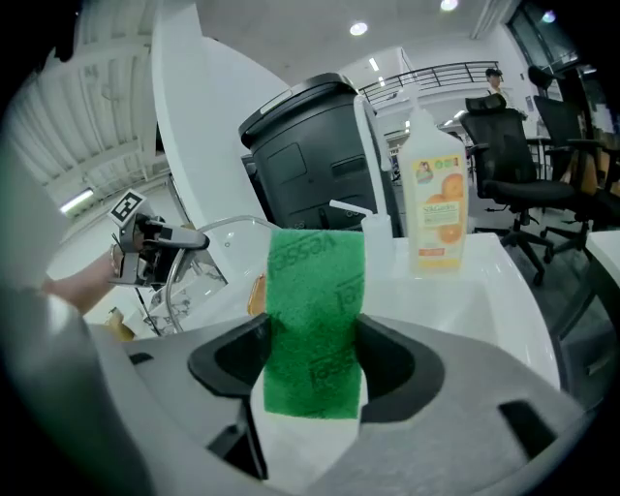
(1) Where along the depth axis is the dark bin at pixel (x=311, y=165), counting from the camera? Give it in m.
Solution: 0.495
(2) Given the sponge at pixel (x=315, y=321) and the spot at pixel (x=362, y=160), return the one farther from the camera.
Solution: spot at pixel (x=362, y=160)
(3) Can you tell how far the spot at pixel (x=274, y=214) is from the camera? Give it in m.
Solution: 0.688
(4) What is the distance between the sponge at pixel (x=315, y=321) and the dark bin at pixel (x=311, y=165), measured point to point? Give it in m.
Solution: 0.524
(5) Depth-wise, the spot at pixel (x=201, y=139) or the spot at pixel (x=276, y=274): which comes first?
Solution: spot at pixel (x=276, y=274)
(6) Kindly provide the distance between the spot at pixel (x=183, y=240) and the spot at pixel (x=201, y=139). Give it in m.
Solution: 0.489
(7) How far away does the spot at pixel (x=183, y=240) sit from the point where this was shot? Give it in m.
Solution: 0.190
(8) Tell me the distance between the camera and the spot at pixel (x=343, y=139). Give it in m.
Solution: 0.424
